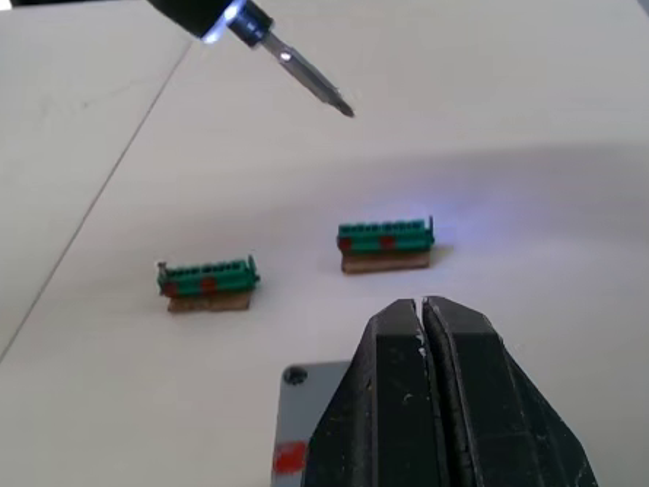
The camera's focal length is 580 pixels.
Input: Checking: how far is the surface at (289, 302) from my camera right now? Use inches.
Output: That's 10.4 in.
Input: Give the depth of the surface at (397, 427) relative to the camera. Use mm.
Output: I'd say 61 mm.
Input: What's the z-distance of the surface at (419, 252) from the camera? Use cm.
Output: Roughly 26.5 cm from the viewpoint.
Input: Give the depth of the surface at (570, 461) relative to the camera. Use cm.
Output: It's roughly 5.9 cm from the lens.
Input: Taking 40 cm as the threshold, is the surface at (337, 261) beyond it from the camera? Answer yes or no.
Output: No.
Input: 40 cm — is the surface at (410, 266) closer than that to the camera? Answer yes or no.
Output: Yes.
